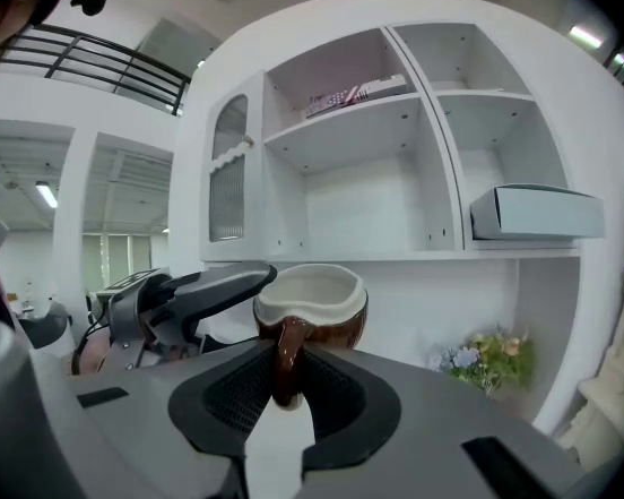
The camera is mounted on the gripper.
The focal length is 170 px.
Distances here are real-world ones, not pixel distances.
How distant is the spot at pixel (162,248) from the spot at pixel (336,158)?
6725 millimeters
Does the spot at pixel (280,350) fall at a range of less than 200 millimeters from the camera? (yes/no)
yes
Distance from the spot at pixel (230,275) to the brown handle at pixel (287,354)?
68 millimeters
